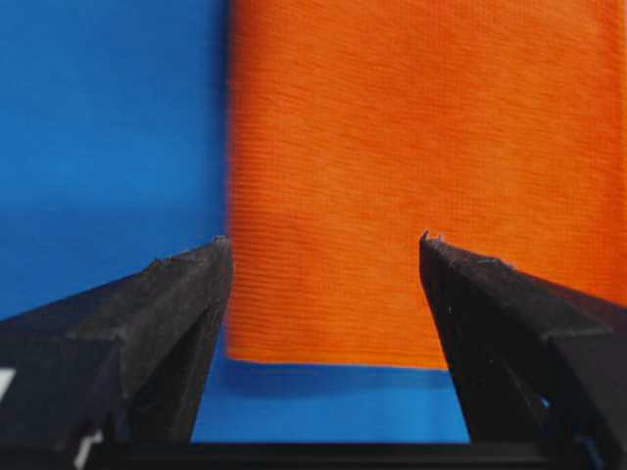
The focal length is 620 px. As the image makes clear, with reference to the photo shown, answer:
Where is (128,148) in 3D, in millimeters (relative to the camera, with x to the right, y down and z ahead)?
(-57, -27, 204)

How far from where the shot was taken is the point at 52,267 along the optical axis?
0.199m

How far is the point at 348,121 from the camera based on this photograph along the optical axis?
0.208m

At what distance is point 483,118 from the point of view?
0.217 metres

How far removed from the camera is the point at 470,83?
217 mm

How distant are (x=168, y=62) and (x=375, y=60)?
70mm

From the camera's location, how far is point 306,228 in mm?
203

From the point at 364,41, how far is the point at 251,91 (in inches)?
1.67

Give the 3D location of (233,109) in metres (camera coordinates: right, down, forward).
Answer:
(-0.023, -0.040, 0.206)

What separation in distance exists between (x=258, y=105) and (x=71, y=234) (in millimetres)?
73

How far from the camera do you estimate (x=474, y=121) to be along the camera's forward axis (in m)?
0.216

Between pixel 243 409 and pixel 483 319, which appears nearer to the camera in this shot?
pixel 483 319

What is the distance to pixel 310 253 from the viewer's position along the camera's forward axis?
7.96 inches

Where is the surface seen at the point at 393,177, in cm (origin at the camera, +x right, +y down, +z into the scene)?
(3.1, -1.8, 21.0)

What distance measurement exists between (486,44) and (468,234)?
2.66 inches

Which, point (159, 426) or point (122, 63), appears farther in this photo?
point (122, 63)

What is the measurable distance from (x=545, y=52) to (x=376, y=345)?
0.397 feet

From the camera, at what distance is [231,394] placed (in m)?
0.204

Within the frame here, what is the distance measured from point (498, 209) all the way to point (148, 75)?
12.7cm

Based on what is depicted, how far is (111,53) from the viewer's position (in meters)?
0.205
